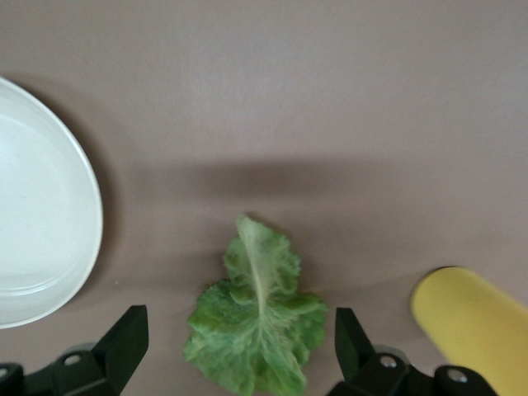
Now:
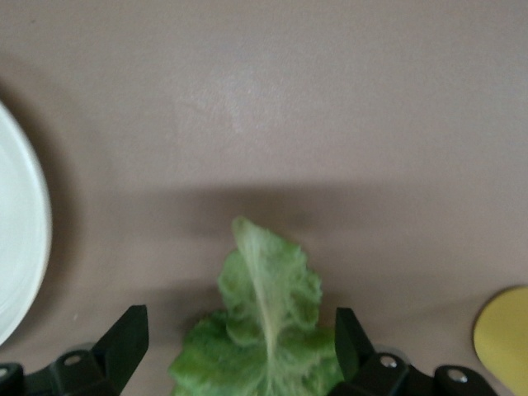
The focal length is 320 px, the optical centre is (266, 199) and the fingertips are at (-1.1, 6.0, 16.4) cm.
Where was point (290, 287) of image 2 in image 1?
[277, 264]
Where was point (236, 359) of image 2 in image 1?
[236, 314]
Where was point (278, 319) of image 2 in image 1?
[267, 287]
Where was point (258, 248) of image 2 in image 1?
[254, 237]
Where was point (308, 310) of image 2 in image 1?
[289, 280]
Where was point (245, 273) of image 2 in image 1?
[244, 253]
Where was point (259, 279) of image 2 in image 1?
[254, 258]
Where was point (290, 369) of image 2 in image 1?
[275, 322]
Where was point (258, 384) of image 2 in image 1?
[252, 332]
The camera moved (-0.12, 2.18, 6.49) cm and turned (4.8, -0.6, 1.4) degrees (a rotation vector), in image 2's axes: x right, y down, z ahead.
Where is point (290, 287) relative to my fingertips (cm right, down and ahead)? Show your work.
In image 1: (277, 264)
Lens distortion: small
Corrected for the turn = (277, 264) rotated by (-4.8, 0.6, -1.4) degrees = (283, 292)
Parallax in x = 283 - 290 = -7 px, too small to triangulate
Estimated depth: about 18.7 cm
Right of the camera = (x - centre x) * depth / focal length = (290 - 266) * 18.7 / 320 = 1.4 cm
Down from the camera = (y - centre y) * depth / focal length = (287 - 199) * 18.7 / 320 = 5.1 cm
Offset = (right, down, depth) - fingertips = (1.4, 5.1, 18.7) - (-1.1, 6.0, 16.4) = (2.5, -0.9, 2.3) cm
Between the fingers? no
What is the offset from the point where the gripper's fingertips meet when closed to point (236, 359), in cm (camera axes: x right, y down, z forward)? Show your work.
In image 1: (236, 314)
Lens distortion: small
Corrected for the turn = (236, 314) rotated by (-4.8, 0.6, -1.4) degrees = (242, 346)
Parallax in y = 346 - 359 = -13 px
Pixels from centre = 346 - 199 = 147 px
Depth = (focal length * move down - pixels from centre * move ahead) / parallax = (320 * 2.18 - 147 * 6.49) / (-13) = (697.6 - 954.03) / (-13) = -256.43 / (-13) = 19.7 cm
Right of the camera = (x - centre x) * depth / focal length = (236 - 266) * 19.7 / 320 = -1.8 cm
Down from the camera = (y - centre y) * depth / focal length = (359 - 199) * 19.7 / 320 = 9.8 cm
Offset = (right, down, depth) - fingertips = (-1.8, 9.8, 19.7) - (-1.1, 6.0, 16.4) = (-0.7, 3.8, 3.3) cm
Between the fingers? no
